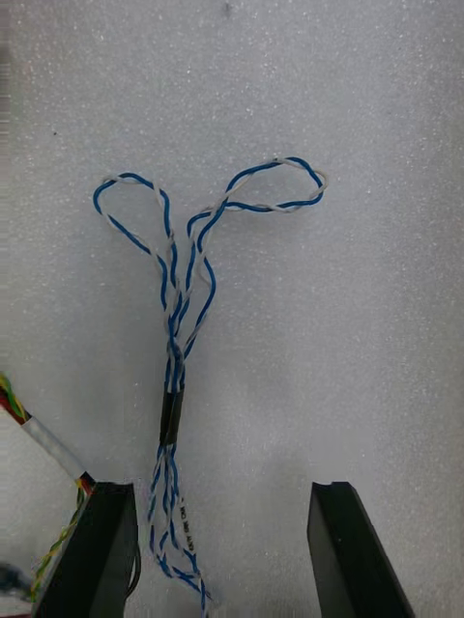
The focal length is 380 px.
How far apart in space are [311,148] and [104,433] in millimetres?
104

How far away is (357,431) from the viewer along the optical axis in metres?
0.13

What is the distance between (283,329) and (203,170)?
5.1 centimetres

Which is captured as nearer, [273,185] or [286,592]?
[273,185]

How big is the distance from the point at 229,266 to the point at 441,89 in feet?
0.24

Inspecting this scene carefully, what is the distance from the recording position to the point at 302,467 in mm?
131

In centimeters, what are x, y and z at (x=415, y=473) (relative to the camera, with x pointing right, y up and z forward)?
(6.9, -5.9, 13.6)

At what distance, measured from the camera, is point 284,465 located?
0.13 metres

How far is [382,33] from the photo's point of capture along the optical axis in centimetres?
9.6

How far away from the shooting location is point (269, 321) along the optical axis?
11.5cm

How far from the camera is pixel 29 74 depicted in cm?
9.0

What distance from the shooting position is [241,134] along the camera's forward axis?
99 mm

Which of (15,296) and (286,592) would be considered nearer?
(15,296)

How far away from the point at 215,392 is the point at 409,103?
98 mm

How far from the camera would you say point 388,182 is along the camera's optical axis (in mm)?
106

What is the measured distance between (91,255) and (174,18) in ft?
0.20

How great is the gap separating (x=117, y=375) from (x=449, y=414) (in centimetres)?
11.2

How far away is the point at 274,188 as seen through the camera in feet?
0.34

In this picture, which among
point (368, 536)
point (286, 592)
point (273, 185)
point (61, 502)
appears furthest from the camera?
point (286, 592)

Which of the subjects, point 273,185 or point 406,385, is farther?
point 406,385

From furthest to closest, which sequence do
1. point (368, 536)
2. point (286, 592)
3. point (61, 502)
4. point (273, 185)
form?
point (286, 592)
point (61, 502)
point (273, 185)
point (368, 536)

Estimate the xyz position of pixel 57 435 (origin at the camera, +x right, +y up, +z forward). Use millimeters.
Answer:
(-52, -40, 118)

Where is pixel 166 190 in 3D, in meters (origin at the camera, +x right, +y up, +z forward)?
(-0.015, 0.031, 0.101)
